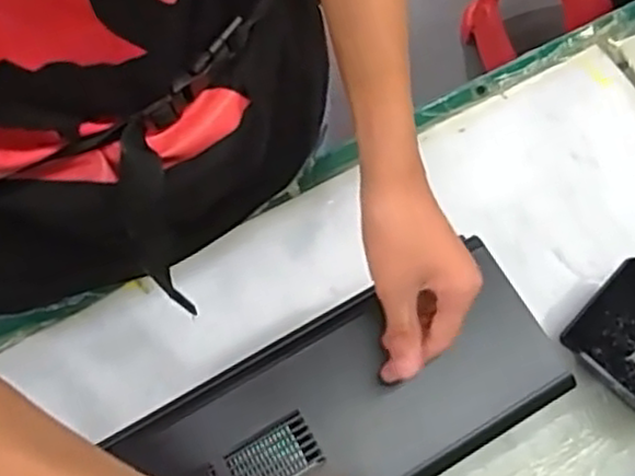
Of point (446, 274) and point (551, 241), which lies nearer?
point (446, 274)

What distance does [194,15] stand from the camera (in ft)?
1.235

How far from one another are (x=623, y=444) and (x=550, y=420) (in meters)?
0.069

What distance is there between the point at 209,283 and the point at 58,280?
252mm

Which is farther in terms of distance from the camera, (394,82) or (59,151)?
(394,82)

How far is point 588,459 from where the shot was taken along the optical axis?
0.685 metres

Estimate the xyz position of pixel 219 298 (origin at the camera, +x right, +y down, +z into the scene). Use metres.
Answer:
(-0.098, 0.060, 0.763)

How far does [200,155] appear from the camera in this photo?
1.481 feet

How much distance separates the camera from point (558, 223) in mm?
764

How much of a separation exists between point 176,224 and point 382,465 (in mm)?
210

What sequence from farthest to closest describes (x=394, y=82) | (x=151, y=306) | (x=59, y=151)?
(x=151, y=306) > (x=394, y=82) > (x=59, y=151)

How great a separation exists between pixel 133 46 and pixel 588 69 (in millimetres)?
611

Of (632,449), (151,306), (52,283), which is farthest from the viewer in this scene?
(151,306)

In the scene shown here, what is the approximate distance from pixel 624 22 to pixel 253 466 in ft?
2.119

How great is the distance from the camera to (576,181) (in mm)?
774

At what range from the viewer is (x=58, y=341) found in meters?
0.744

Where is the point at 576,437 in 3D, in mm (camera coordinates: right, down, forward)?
(248, 191, 710)

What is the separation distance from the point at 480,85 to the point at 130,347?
458mm

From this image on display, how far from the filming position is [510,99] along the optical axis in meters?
0.800

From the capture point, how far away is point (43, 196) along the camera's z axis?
0.437 meters

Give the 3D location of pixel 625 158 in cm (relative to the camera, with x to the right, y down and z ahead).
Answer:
(32.7, -8.5, 77.9)

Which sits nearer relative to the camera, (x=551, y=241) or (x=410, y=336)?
(x=410, y=336)

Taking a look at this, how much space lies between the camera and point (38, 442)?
364 millimetres
